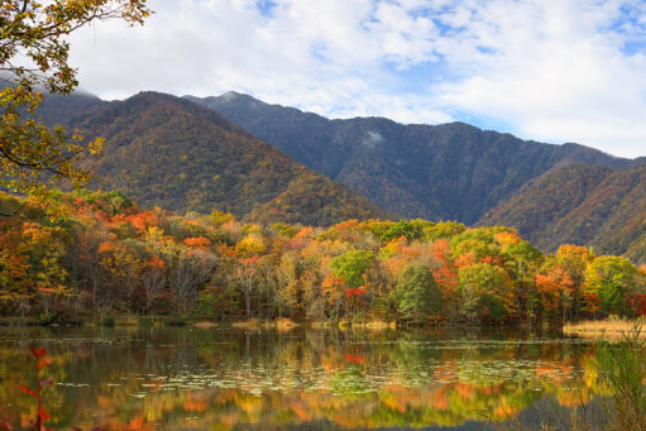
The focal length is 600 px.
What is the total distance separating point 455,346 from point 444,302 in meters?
27.0

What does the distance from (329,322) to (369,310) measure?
4.54 metres

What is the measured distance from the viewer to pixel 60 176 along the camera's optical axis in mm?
9985

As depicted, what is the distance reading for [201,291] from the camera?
215 feet

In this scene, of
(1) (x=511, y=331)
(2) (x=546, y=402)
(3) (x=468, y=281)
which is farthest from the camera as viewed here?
(3) (x=468, y=281)

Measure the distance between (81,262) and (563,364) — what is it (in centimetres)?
5127

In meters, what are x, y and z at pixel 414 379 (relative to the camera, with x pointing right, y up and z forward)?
(2.93, -5.28, 18.35)

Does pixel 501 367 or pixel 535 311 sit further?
pixel 535 311

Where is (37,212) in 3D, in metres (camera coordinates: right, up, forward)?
(-27.47, -0.17, 60.75)

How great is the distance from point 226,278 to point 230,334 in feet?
71.5

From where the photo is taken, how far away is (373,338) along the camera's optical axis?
135ft

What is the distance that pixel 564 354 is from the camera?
85.8 feet

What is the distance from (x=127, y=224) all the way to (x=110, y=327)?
79.5 ft

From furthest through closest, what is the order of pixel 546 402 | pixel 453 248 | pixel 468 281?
1. pixel 453 248
2. pixel 468 281
3. pixel 546 402

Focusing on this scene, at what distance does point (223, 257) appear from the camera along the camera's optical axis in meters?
69.9

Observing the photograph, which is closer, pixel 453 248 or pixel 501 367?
pixel 501 367

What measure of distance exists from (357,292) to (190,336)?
24.9 m

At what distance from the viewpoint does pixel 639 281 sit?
6334 centimetres

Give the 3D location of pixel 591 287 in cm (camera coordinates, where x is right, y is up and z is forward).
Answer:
(2881, -785, 6145)

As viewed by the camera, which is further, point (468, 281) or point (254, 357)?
point (468, 281)

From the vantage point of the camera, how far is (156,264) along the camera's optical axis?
62359mm

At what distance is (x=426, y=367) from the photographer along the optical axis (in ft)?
71.9

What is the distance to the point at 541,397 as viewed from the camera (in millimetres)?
14102
